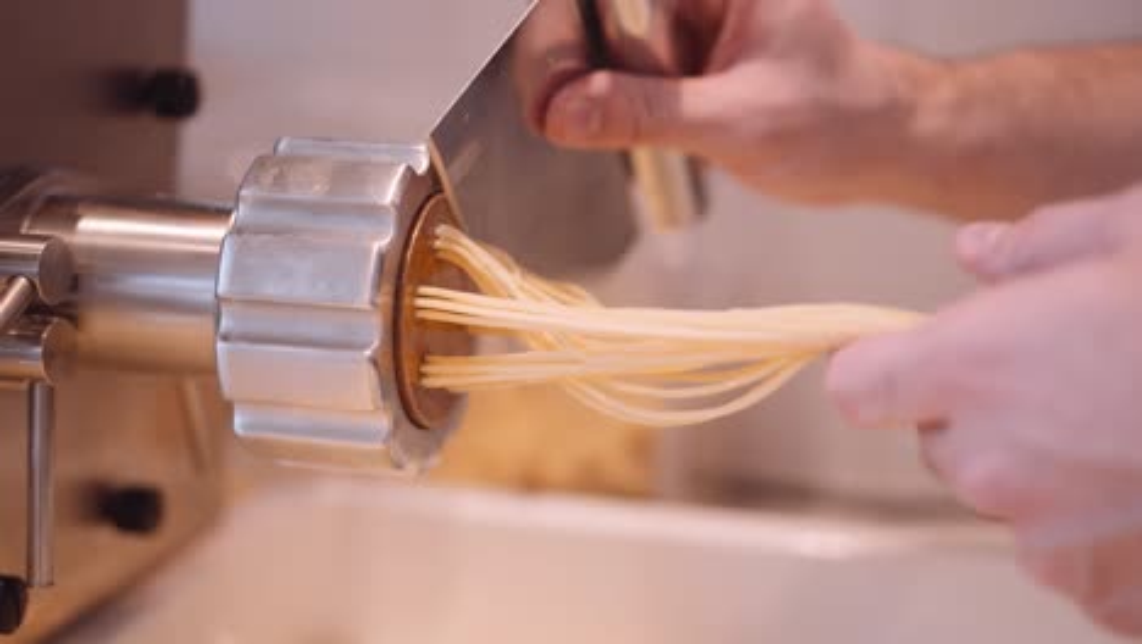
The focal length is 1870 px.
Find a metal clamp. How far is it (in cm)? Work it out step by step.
Location: (323, 306)
Edges: (323, 142), (323, 464)
Span in pixels = 464 - 142 = 322 px
Physical span ≈ 10.0 cm
Depth = focal length * physical span / span in pixels = 1870 * 10.0 / 322 = 58.1 cm
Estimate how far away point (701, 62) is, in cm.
76.4
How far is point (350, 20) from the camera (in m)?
0.639
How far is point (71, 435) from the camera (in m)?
0.692
